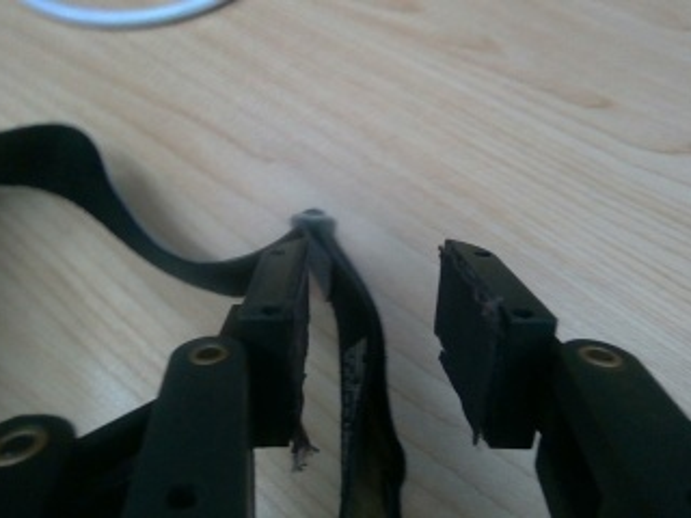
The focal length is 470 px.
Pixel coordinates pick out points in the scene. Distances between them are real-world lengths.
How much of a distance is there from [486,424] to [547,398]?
0.44 inches

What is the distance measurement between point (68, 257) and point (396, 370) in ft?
0.350

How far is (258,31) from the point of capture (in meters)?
0.185

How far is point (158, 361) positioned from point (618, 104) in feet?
0.612

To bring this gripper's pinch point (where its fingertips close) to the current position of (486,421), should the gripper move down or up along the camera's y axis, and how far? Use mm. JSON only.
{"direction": "down", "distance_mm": 21}

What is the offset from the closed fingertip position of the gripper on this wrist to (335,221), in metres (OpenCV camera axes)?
(-0.008, -0.019, 0.042)

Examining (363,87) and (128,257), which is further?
(363,87)

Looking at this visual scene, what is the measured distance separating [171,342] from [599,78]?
0.184 m

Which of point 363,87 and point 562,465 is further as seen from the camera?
point 363,87

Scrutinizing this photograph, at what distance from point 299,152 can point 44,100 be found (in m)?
0.096

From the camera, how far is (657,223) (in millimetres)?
161

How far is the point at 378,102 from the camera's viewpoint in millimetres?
174

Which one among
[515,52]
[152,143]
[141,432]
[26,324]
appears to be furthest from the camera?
[515,52]

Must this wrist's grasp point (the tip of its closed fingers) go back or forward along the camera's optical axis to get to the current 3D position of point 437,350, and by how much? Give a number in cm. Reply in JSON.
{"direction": "forward", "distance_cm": 2.7}

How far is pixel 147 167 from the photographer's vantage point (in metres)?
0.158

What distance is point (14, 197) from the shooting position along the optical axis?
0.149 m

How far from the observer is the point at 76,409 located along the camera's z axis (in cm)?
12.6

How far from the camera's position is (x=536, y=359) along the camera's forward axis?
75 millimetres

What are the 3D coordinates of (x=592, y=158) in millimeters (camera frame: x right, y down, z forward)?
(88, -36, 170)

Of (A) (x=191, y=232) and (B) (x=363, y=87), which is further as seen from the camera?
(B) (x=363, y=87)

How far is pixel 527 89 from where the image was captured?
18.1cm

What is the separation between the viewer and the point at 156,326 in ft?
0.449

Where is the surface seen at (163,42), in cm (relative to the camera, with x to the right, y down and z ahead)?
(-7.2, -8.5, 18.0)

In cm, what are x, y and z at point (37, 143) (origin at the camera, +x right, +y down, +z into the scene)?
(-9.7, -3.6, 14.3)

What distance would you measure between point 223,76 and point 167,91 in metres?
0.022

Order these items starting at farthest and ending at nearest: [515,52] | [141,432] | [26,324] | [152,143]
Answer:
[515,52]
[152,143]
[26,324]
[141,432]

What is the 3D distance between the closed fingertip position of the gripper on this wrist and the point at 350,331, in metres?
0.018
